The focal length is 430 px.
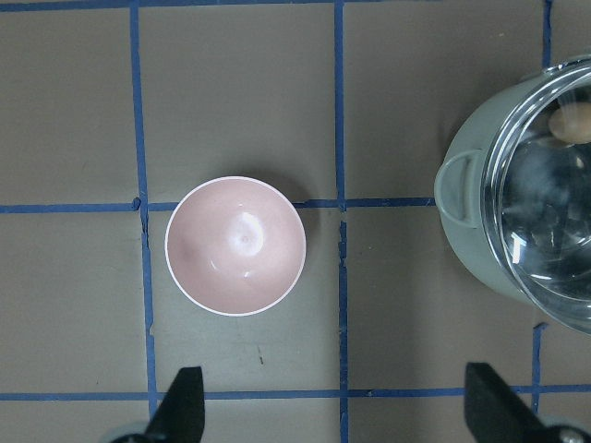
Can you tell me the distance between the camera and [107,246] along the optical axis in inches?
20.64

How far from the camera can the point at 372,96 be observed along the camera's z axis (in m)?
0.507

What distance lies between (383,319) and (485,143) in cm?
24.5

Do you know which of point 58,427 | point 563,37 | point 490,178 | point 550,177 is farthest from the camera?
point 58,427

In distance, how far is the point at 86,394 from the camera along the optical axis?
1.769 feet

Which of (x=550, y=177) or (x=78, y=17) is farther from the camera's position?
(x=78, y=17)

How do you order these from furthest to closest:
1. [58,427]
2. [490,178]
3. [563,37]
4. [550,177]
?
[58,427] > [563,37] > [550,177] > [490,178]

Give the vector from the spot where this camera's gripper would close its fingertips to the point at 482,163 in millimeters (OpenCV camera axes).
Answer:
(155, -110, 228)

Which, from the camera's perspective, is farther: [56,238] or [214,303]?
[56,238]

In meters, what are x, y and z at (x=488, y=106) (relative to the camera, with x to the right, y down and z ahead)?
(0.192, -0.116, 0.435)

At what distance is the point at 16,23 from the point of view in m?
0.503

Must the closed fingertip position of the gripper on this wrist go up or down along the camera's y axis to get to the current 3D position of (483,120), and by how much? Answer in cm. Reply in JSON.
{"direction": "up", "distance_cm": 15.7}

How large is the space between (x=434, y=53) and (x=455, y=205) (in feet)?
0.669

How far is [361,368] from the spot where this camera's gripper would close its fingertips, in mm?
398

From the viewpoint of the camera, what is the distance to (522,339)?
527 millimetres

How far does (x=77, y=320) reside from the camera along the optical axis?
53.2 centimetres

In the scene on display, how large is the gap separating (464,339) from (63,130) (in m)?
0.551

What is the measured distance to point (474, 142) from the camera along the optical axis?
1.357ft

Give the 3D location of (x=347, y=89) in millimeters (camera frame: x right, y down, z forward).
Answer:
(57, -155, 507)

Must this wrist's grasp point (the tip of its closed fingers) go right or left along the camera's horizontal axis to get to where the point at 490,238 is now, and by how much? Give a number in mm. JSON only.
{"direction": "right", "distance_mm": 161}

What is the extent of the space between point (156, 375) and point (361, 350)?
0.849ft

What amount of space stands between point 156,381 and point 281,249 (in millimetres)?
234

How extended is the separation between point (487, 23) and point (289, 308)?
0.412 m

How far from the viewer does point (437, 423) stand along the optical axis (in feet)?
1.759

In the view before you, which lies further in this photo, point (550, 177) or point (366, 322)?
point (366, 322)

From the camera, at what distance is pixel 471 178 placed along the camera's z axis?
0.397 metres

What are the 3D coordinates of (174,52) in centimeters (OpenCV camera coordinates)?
(-14.8, -20.0, 50.5)
